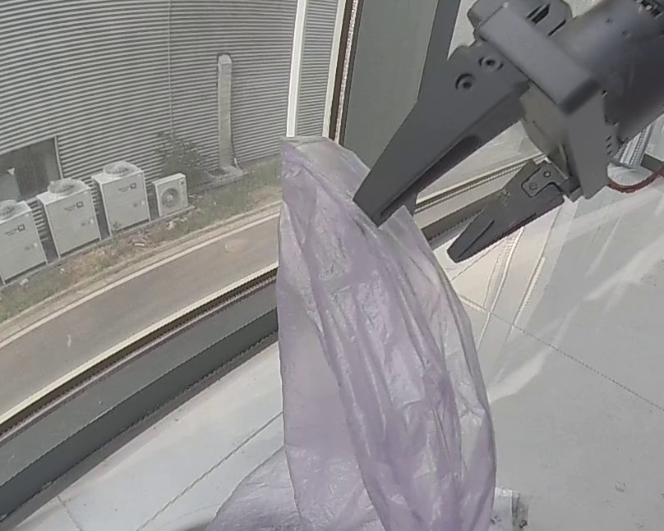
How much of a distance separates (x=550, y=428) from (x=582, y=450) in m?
0.063

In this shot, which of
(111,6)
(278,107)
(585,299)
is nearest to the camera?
(111,6)

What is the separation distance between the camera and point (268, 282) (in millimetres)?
791

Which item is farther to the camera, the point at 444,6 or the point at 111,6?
the point at 444,6

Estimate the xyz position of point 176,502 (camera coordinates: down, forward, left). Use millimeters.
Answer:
(287, 490, 210)

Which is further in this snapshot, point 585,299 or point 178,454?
point 585,299

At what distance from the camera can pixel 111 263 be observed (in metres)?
0.565

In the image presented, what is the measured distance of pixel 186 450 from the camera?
21.85 inches

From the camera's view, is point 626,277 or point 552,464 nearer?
point 552,464

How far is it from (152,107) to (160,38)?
8.4 centimetres

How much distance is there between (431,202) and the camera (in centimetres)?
118.2

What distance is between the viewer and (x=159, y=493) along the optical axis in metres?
0.499

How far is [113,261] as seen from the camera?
1.860ft

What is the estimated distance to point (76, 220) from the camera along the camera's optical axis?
1.665 ft

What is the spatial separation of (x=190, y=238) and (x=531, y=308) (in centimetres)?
69.6

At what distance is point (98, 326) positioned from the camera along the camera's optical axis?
0.579 meters

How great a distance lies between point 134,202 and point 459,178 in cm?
101.2

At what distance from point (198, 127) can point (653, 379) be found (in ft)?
3.077

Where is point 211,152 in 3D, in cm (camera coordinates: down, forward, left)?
(-16.1, 61.9, 17.3)

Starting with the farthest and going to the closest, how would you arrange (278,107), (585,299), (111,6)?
1. (585,299)
2. (278,107)
3. (111,6)

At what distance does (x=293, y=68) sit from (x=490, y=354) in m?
0.591

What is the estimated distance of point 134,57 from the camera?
1.571 feet

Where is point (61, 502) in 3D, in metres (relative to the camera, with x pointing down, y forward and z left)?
(0.283, 0.474, 0.368)
